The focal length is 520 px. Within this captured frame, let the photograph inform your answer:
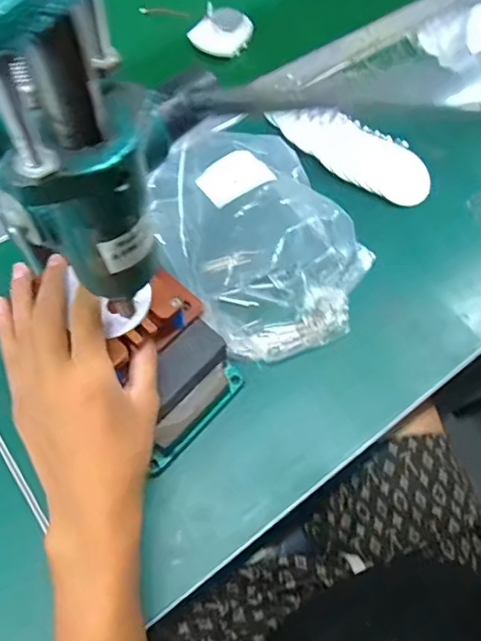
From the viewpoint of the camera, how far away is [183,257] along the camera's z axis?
450 mm

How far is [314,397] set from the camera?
436 mm

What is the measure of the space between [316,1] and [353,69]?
900mm

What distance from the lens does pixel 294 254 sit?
1.600ft

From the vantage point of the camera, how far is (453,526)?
1.733ft

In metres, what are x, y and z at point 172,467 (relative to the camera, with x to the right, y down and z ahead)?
(-0.053, 0.113, 0.404)

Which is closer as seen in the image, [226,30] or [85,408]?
[85,408]

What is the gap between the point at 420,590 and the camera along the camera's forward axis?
440 mm

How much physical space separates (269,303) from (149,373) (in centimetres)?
15.6

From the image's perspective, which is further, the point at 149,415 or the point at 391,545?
the point at 391,545

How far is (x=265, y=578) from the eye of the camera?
52.5 cm

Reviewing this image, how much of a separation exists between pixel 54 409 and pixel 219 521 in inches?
6.41

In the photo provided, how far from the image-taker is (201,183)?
426 millimetres

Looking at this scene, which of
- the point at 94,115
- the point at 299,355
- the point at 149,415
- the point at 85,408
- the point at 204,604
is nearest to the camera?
the point at 94,115

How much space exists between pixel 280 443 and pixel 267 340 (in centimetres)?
8.6

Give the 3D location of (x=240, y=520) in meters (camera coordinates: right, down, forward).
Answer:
(0.000, 0.151, 0.397)

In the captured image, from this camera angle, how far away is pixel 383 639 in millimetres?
399

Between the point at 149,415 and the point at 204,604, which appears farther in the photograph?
the point at 204,604

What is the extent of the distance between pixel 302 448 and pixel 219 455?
0.07m

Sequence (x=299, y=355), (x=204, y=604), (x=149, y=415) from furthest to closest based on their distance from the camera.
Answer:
(x=204, y=604)
(x=299, y=355)
(x=149, y=415)

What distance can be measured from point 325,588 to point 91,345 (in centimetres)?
35.2

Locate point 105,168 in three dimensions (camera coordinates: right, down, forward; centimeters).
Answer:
(-4.9, -5.6, 19.1)

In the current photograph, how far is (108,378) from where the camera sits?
0.31 meters
